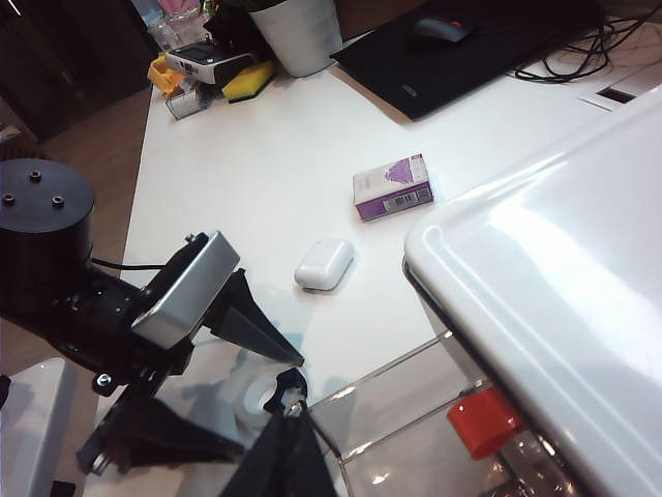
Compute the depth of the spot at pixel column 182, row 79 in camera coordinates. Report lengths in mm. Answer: About 1123 mm from the camera.
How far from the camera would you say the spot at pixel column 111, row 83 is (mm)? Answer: 4524 mm from the camera.
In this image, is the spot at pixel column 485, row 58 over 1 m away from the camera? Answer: No.
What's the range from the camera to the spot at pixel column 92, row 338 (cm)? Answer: 30 cm.
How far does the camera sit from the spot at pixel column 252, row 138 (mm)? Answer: Roughly 771 mm.
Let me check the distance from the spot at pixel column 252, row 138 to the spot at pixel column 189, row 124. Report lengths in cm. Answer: Close to 26 cm.
